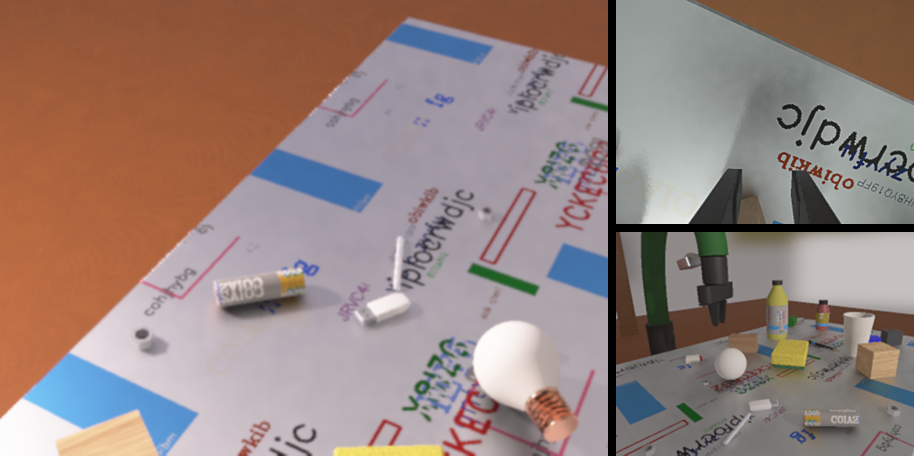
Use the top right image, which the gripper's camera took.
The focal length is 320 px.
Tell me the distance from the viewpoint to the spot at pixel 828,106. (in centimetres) 20.5 cm.
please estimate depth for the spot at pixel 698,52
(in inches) 7.7 in.
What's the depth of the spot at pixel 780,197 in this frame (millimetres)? 218 mm.
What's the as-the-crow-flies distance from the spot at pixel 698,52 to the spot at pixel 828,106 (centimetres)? 8.8 cm.
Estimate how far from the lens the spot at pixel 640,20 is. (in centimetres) 19.0 cm.
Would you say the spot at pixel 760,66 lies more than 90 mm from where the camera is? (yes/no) Yes.
